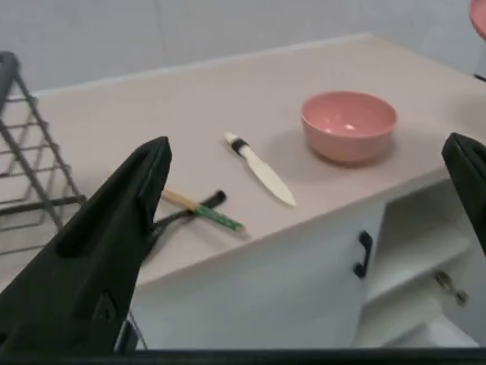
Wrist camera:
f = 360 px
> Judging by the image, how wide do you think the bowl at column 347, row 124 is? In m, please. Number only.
0.13
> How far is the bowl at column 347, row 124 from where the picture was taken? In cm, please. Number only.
62
